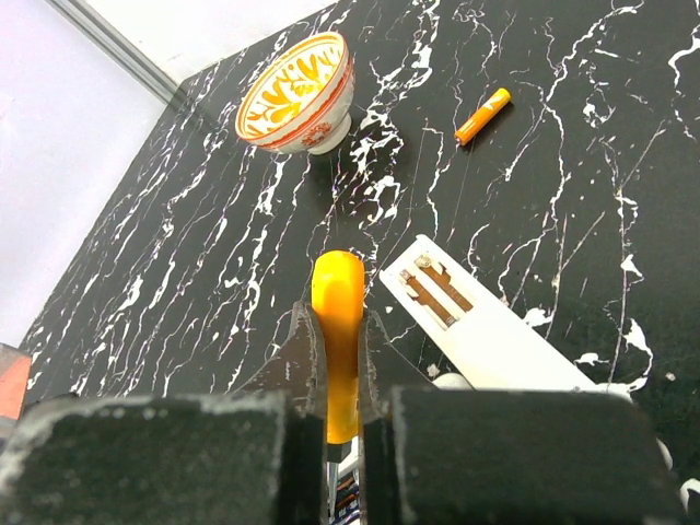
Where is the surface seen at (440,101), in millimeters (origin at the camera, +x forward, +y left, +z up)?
(323, -65, 125)

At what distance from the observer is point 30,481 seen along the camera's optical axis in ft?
0.103

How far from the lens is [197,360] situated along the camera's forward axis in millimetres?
333

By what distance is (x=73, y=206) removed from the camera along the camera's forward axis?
2.124ft

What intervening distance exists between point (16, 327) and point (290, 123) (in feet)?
1.777

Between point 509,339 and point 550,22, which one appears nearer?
point 509,339

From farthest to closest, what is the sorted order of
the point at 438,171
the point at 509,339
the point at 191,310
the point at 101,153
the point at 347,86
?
1. the point at 101,153
2. the point at 191,310
3. the point at 347,86
4. the point at 438,171
5. the point at 509,339

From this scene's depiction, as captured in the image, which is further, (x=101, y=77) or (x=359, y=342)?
(x=101, y=77)

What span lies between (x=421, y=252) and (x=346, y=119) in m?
0.176

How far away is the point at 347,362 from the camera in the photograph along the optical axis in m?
0.126

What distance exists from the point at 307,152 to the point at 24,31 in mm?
530

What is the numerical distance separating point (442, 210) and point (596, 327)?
115 mm

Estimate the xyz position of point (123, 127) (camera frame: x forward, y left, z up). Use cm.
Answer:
(70.7, 38.5, 23.3)

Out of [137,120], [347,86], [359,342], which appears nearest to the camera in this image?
[359,342]

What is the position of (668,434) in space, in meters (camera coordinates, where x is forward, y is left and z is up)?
(0.154, -0.115, -0.061)

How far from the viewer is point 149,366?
36.7 cm

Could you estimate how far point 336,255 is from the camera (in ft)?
0.410

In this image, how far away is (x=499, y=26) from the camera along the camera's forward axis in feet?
1.072

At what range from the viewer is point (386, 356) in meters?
0.098

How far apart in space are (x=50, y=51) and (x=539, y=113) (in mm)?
710

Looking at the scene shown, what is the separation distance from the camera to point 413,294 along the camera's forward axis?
0.750ft

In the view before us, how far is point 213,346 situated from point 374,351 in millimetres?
260

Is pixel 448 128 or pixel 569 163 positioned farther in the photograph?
pixel 448 128
